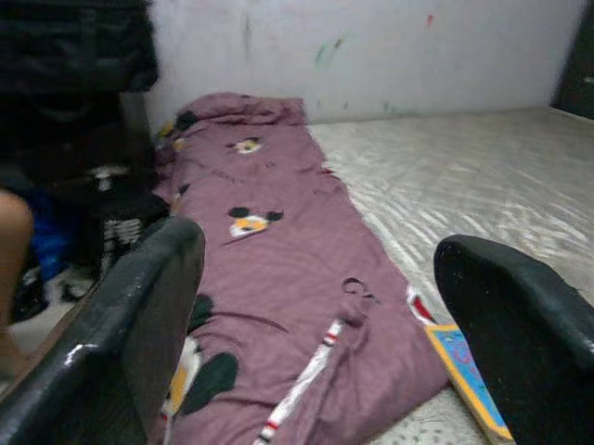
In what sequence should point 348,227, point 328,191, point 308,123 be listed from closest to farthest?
point 348,227 → point 328,191 → point 308,123

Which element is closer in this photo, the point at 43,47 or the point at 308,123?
the point at 43,47

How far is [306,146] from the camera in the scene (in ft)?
4.170

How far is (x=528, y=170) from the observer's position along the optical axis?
118.1cm

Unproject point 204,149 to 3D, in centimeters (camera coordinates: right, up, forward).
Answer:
(-30.7, 23.5, 124.0)

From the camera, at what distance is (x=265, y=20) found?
4.503 feet

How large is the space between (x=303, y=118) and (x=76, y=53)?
0.765 m

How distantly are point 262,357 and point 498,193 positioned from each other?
0.835 m

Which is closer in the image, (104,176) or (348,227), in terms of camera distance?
(348,227)

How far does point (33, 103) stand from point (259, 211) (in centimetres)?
62.4

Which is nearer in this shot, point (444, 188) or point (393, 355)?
point (393, 355)

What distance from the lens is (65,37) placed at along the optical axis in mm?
897

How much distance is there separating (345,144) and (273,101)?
32.6cm

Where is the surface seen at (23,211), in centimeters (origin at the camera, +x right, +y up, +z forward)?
(-53.5, 1.8, 73.4)

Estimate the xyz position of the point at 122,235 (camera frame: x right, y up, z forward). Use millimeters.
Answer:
(-534, -43, 1147)

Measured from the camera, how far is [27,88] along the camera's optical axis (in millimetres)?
914

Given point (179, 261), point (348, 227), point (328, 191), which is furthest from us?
point (328, 191)

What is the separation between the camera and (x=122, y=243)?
45.56 inches

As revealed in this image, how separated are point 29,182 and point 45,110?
0.251 meters

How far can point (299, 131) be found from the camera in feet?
4.568

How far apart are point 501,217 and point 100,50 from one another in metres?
1.075

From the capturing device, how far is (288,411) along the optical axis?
42.5 centimetres

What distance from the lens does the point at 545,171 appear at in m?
1.183
